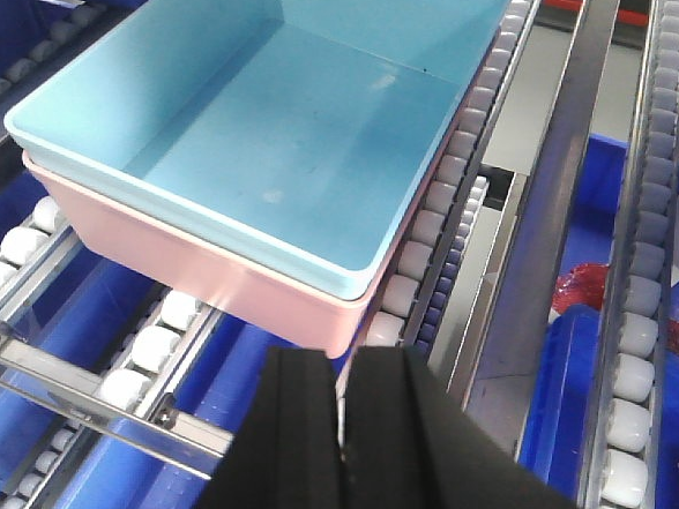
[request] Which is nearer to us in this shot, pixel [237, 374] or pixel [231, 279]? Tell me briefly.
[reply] Of pixel [237, 374] and pixel [231, 279], the camera is closer to pixel [231, 279].
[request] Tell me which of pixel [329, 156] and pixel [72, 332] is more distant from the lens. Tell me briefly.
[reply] In this photo, of pixel [329, 156] and pixel [72, 332], the more distant one is pixel [72, 332].
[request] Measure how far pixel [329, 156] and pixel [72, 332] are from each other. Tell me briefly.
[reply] Measured in 3D, the distance from pixel [329, 156] to pixel [72, 332] is 0.536m.
